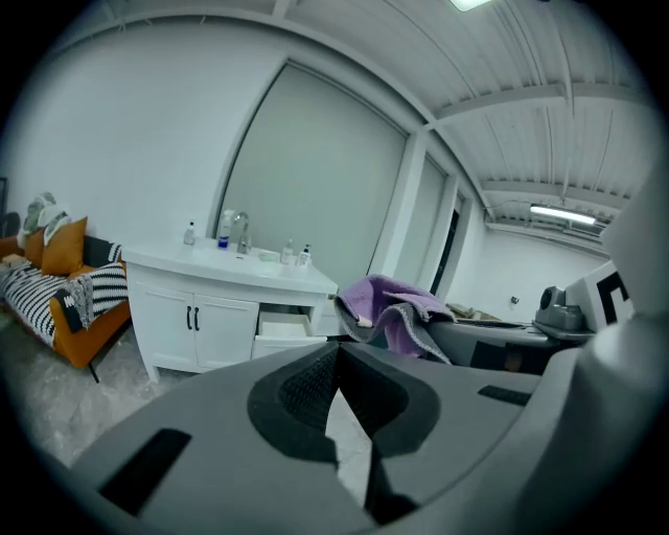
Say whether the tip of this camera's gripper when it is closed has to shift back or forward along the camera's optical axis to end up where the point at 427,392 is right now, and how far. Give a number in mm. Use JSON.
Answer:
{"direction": "back", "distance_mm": 66}

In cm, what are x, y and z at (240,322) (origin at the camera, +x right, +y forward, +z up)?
(-44.8, 64.9, -26.3)

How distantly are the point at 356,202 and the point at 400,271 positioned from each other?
1.136m

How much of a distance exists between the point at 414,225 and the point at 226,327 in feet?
7.392

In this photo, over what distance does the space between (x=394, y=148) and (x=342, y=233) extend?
123.1cm

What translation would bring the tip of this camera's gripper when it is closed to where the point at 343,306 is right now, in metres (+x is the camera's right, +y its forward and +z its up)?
(-0.001, 0.051, 0.011)

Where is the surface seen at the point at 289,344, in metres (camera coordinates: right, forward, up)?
(-0.184, 0.559, -0.302)

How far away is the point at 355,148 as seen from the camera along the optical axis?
1.341 metres

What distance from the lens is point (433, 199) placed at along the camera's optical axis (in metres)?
2.069

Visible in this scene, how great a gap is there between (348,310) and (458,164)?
10.238 ft

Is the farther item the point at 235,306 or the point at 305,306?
the point at 305,306

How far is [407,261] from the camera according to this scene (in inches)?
82.47

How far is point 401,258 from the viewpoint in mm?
2024

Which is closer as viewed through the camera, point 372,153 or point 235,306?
point 235,306

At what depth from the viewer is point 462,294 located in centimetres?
302.6

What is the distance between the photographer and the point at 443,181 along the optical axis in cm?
211.0

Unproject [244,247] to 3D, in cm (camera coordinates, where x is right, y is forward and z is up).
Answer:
(-58.4, 90.8, 12.2)

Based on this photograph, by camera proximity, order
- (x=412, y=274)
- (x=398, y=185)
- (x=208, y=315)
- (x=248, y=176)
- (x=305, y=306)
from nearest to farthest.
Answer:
(x=208, y=315) < (x=305, y=306) < (x=248, y=176) < (x=398, y=185) < (x=412, y=274)

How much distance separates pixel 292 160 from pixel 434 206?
6.937 feet

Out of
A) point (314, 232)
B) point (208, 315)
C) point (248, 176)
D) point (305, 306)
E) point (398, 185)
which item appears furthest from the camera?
point (398, 185)

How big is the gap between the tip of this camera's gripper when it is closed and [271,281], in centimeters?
60.0

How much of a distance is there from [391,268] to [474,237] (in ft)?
8.497

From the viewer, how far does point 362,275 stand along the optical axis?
1805mm

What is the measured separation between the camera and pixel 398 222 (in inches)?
63.33

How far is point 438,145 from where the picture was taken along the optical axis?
1.619 meters

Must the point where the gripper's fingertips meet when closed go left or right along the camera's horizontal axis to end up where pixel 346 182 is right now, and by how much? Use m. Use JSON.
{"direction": "right", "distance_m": 0.085}
